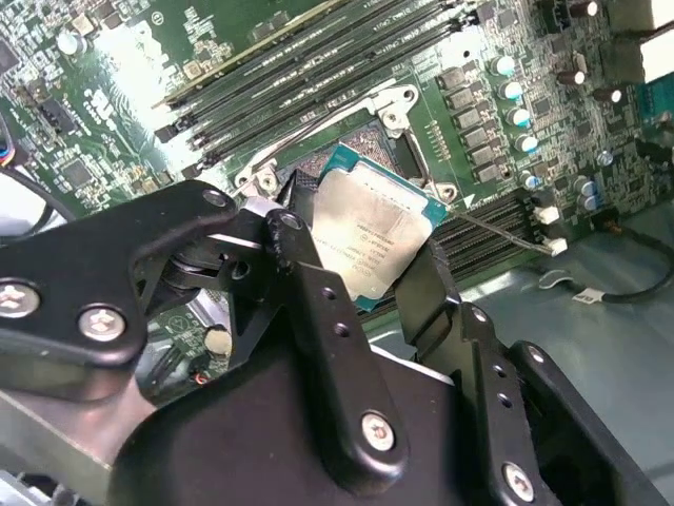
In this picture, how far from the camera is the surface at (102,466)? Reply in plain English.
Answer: From the lens, the surface at (102,466) is about 5.5 centimeters away.
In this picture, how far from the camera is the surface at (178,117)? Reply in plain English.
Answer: From the lens, the surface at (178,117) is about 20.0 centimeters away.
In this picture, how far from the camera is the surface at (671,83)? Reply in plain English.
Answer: From the lens, the surface at (671,83) is about 19.6 centimeters away.
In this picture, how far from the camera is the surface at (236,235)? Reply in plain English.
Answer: From the lens, the surface at (236,235) is about 10.7 centimeters away.
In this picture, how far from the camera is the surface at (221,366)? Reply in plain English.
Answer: From the lens, the surface at (221,366) is about 27.5 centimeters away.
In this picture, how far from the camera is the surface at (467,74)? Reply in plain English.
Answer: From the lens, the surface at (467,74) is about 20.1 centimeters away.
